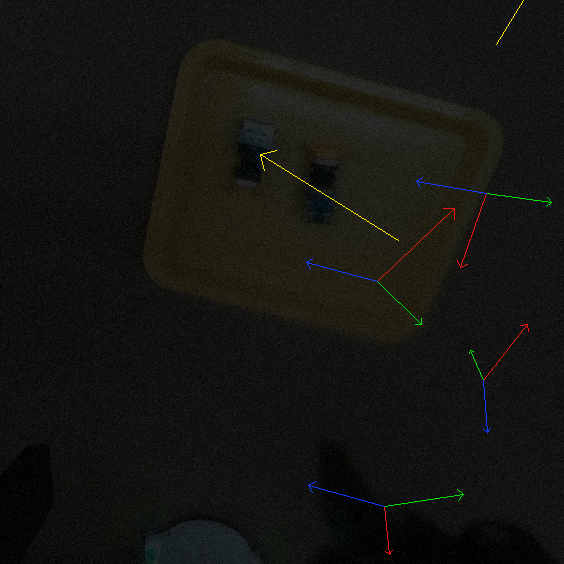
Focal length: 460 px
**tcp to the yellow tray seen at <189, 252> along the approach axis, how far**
I'd say 38.2 cm.

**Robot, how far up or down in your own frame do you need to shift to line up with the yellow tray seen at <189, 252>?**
Jog 5.3 cm up.

